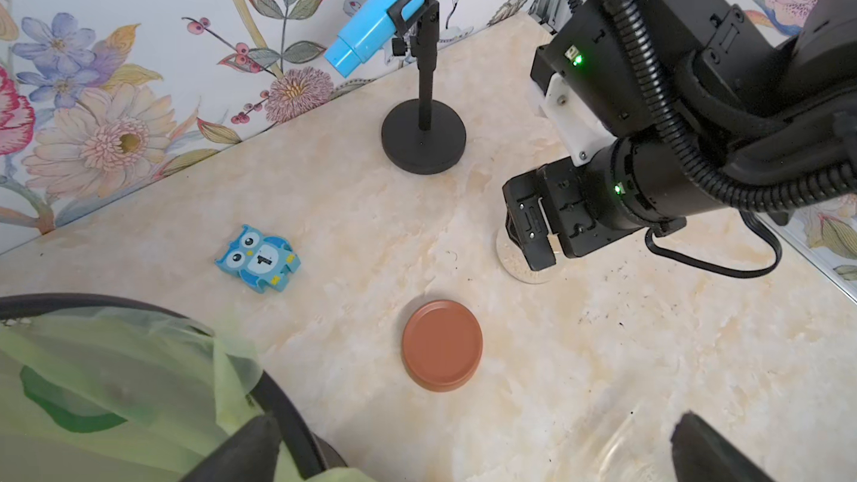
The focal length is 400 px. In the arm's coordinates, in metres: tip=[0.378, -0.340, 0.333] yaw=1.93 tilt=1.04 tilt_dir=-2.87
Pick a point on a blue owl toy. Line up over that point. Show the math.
Blue owl toy: at (257, 260)
Going straight down, the gripper lands at: (427, 470)
Error right in the image ≈ -0.184 m
Error up in the image ≈ 0.170 m
Image right, in the arm's axes = (cos(yaw), sin(yaw)) = (cos(1.93), sin(1.93)) = (-0.352, 0.936)
Image up, in the arm's axes = (-sin(yaw), cos(yaw)) = (-0.936, -0.352)
Move = error right × image right + error up × image up = -0.184 × (-0.352, 0.936) + 0.170 × (-0.936, -0.352) = (-0.094, -0.232) m
Target = tip + move = (0.378, -0.340) + (-0.094, -0.232) = (0.284, -0.572) m
Distance to move = √((-0.094)² + (-0.232)²) = 0.250 m
Lined up already (within 0.02 m)? 0.250 ≥ 0.02, so no
